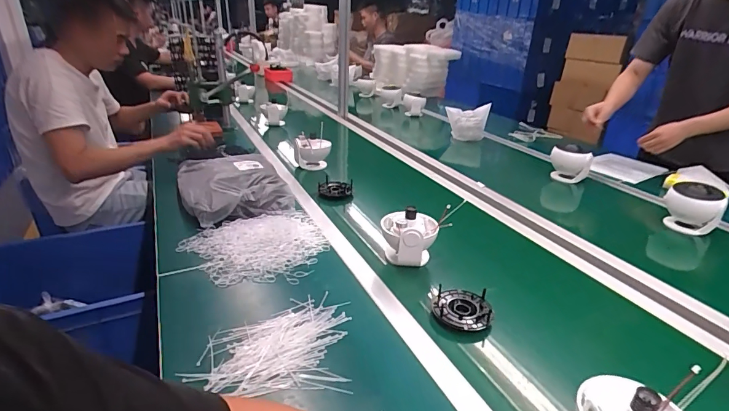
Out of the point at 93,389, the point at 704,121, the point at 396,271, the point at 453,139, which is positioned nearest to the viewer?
the point at 93,389

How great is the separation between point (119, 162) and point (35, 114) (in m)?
0.225

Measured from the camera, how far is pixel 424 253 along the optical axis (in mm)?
832

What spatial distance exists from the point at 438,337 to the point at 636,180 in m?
1.036

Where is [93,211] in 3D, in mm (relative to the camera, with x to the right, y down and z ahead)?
(-863, 19, 1287)

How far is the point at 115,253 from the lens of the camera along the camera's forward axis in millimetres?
1294

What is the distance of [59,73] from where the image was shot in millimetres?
1047

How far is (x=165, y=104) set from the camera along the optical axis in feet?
4.704

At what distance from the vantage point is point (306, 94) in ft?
7.312

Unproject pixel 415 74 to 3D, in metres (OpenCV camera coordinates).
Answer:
(0.287, -0.740, 2.287)

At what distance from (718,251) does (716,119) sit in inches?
18.18

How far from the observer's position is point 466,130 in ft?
5.341

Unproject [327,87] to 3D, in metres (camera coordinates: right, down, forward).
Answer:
(-0.248, -0.788, 2.690)

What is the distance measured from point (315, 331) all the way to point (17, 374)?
0.454 m

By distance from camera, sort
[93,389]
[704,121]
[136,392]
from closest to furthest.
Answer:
[93,389], [136,392], [704,121]

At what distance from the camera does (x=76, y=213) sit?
1244 millimetres

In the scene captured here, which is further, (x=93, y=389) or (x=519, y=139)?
(x=519, y=139)

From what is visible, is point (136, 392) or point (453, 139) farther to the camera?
point (453, 139)

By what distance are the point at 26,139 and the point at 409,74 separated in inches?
69.54

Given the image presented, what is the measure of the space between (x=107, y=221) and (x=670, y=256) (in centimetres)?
159.8

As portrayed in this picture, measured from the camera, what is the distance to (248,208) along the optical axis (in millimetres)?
954

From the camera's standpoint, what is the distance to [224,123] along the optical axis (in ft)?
4.851

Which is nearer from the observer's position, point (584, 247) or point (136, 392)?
point (136, 392)
